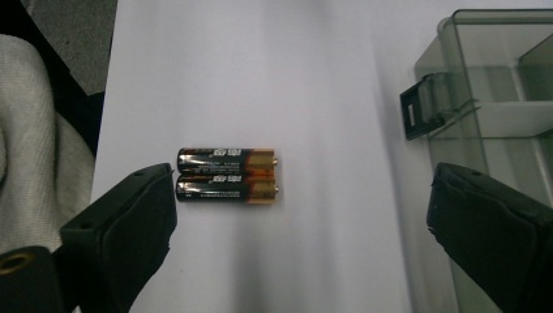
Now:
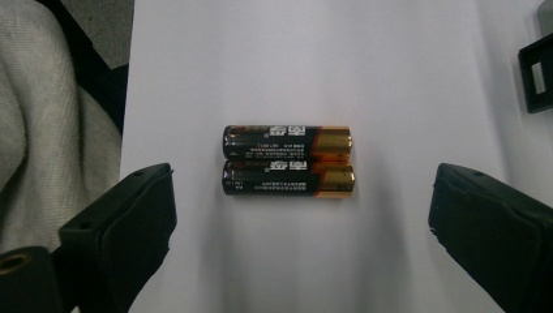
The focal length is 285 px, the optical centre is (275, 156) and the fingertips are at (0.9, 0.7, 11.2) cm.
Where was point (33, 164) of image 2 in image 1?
[11, 181]
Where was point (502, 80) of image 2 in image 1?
[392, 114]
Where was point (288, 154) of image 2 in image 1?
[227, 170]
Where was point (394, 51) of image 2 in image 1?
[314, 91]
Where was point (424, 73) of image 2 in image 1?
[336, 109]
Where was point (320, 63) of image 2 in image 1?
[257, 99]
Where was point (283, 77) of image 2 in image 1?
[228, 110]
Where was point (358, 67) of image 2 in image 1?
[286, 102]
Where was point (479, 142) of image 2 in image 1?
[374, 161]
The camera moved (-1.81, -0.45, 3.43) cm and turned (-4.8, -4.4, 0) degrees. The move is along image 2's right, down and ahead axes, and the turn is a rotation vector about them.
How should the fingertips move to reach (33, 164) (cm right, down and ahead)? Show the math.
Same point in image 1: (11, 181)
Lens distortion: small
Corrected for the turn = (11, 181) rotated by (4.8, 4.4, 0) degrees = (50, 156)
Parallax in x = 50 − 33 = 17 px
Pixels from centre = 50 − 275 = -225 px
Depth = (focal length × move right − pixels from centre × move ahead) ÷ parallax = (285 × (-1.81) − (-225) × 3.43) ÷ 17 = (-515.85 − (-771.75)) ÷ 17 = 255.9 ÷ 17 = 15.1 cm
Right of the camera ≈ -13.0 cm
Down from the camera ≈ 0.5 cm
Offset = (right, down, depth) − fingertips = (-13.0, 0.5, 15.1) − (0.9, 0.7, 11.2) = (-13.9, -0.2, 3.9) cm
Is that point where the fingertips would close? no
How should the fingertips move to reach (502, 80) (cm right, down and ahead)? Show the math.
Same point in image 1: (392, 114)
Lens distortion: small
Corrected for the turn = (392, 114) rotated by (4.8, 4.4, 0) degrees = (421, 87)
Parallax in x = 421 − 502 = -81 px
Pixels from centre = 421 − 275 = 146 px
Depth = (focal length × move right − pixels from centre × move ahead) ÷ parallax = (285 × (-1.81) − 146 × 3.43) ÷ (-81) = (-515.85 − 500.78) ÷ (-81) = -1016.63 ÷ (-81) = 12.6 cm
Right of the camera ≈ 10.2 cm
Down from the camera ≈ -3.4 cm
Offset = (right, down, depth) − fingertips = (10.2, -3.4, 12.6) − (0.9, 0.7, 11.2) = (9.3, -4.1, 1.4) cm
Is that point where the fingertips would close? no
